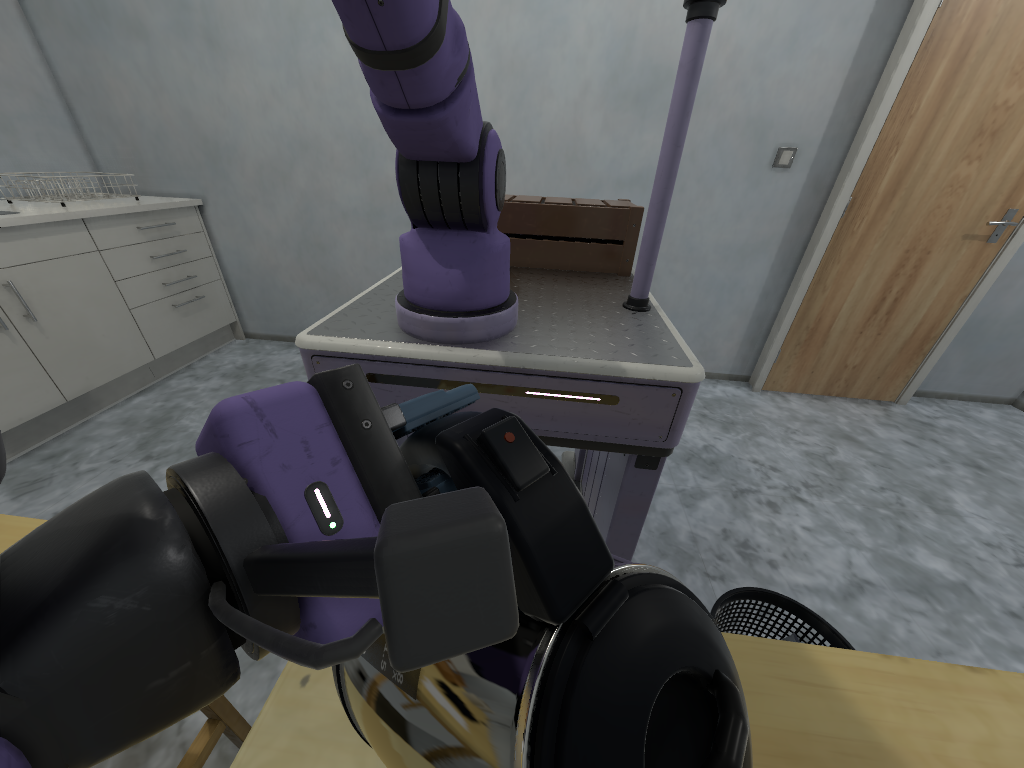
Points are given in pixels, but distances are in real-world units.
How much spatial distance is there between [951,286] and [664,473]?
1.84 metres

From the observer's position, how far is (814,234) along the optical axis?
1.92 meters

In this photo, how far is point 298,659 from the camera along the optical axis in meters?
0.06

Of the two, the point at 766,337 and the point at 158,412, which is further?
the point at 766,337

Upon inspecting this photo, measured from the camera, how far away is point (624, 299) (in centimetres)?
71.8

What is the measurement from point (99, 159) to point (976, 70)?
434.2 cm

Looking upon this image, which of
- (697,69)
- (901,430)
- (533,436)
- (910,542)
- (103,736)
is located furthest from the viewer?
(901,430)

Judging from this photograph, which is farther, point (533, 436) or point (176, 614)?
point (533, 436)

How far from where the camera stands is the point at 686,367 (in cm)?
48.4

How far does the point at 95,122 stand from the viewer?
2.05 m

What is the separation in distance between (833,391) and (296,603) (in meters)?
2.97

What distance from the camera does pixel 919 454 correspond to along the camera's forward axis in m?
1.84

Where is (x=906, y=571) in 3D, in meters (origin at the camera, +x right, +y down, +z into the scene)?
(1.382, 0.657, 1.287)

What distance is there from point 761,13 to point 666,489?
2.05m

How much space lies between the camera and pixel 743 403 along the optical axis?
2.18m

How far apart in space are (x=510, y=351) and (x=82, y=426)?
243.7cm

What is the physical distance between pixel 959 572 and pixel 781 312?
1.37 m

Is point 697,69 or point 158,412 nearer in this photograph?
point 697,69

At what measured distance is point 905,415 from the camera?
2.14 meters

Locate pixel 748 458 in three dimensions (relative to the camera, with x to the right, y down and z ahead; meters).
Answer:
(1.136, 0.358, 1.763)

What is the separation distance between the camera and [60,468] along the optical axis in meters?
1.54

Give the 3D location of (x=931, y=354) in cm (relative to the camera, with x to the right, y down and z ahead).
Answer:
(236.7, -16.6, 207.2)

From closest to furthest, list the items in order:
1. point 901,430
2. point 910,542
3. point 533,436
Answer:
point 533,436 < point 910,542 < point 901,430
